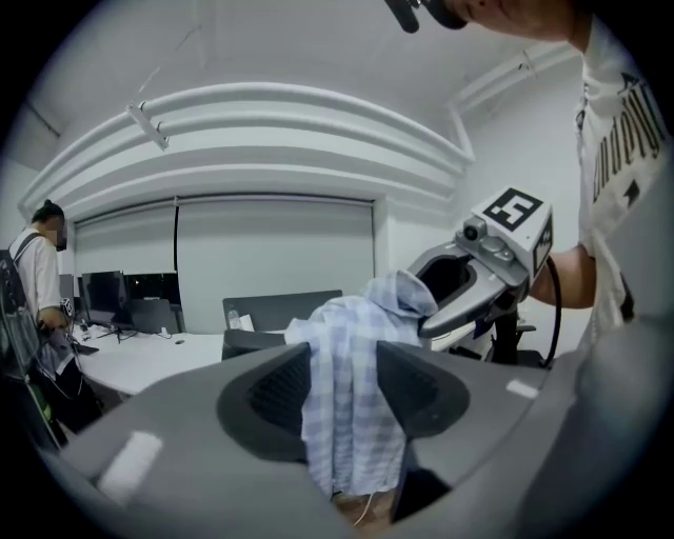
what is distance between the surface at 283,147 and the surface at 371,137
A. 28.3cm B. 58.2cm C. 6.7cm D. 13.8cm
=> B
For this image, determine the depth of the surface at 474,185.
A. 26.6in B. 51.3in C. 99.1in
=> B
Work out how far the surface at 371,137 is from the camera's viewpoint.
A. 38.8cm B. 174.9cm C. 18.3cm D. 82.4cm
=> D
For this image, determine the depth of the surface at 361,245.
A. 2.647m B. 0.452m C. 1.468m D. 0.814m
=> C
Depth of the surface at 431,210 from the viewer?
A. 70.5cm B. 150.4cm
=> B
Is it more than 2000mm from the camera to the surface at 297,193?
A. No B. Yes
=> A
